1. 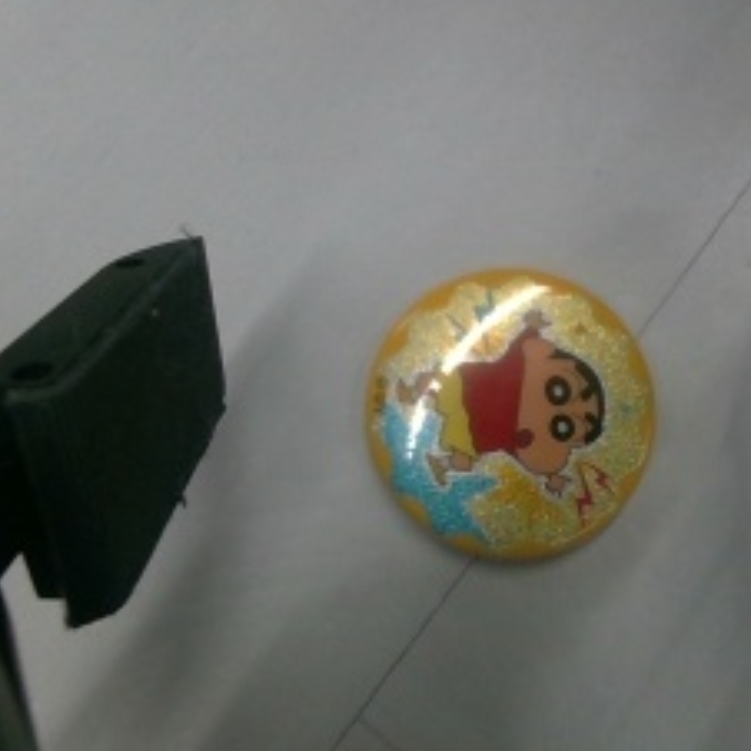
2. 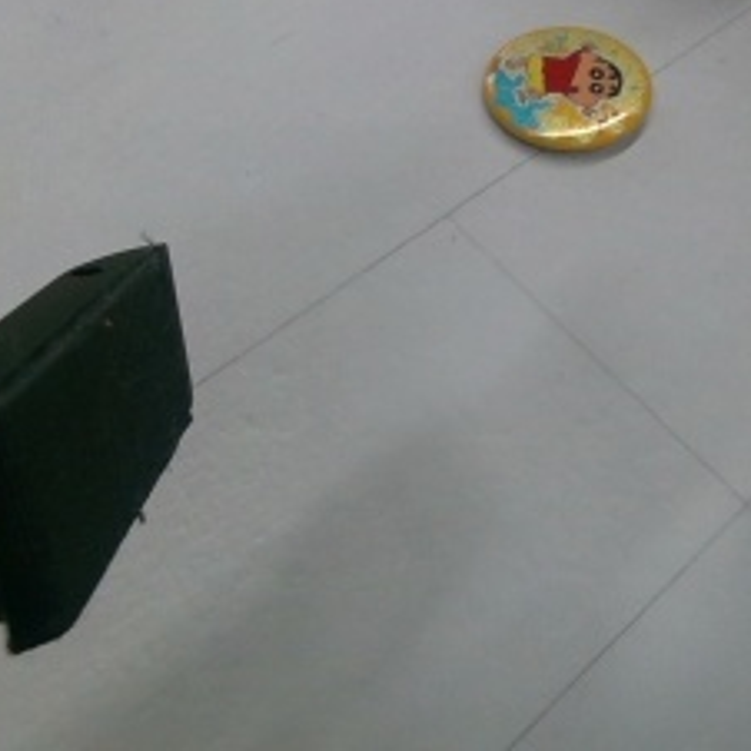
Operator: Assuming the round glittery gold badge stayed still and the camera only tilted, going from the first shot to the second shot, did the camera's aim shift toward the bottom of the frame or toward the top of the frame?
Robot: Toward the bottom of the frame.
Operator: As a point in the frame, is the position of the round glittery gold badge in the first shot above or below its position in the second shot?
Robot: Below.
